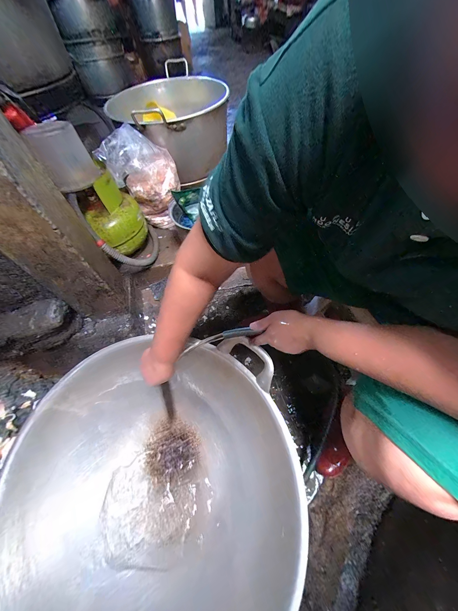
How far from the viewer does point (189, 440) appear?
0.670 meters

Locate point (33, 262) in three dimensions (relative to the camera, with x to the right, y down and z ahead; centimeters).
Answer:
(-45.1, -9.8, 49.8)

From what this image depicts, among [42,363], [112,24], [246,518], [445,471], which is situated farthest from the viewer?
[112,24]

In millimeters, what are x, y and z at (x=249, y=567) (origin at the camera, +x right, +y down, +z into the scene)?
(44, 560, 463)

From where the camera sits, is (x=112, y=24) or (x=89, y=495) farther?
(x=112, y=24)

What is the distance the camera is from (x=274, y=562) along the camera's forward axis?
43.3 cm

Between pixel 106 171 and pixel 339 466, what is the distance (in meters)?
1.122

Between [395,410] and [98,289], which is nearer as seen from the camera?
[395,410]

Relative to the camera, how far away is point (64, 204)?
0.530 m

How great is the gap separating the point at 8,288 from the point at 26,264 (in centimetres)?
11.0

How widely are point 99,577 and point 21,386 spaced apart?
0.568m

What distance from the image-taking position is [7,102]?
20.08 inches

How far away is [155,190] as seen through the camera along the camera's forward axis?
792 millimetres

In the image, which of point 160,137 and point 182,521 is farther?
point 160,137

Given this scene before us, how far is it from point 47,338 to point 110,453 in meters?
0.386

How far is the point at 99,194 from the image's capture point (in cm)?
72.5

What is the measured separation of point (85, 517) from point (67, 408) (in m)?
0.283

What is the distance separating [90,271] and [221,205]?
0.472 metres

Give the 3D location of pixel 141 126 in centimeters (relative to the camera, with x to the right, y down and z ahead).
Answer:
(-31.6, -64.8, 78.2)

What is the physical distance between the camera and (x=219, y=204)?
0.246 m

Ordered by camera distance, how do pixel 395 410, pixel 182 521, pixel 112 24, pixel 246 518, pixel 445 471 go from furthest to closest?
pixel 112 24 > pixel 182 521 > pixel 246 518 > pixel 395 410 > pixel 445 471

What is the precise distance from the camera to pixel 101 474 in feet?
2.014

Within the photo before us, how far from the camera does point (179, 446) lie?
2.186 feet
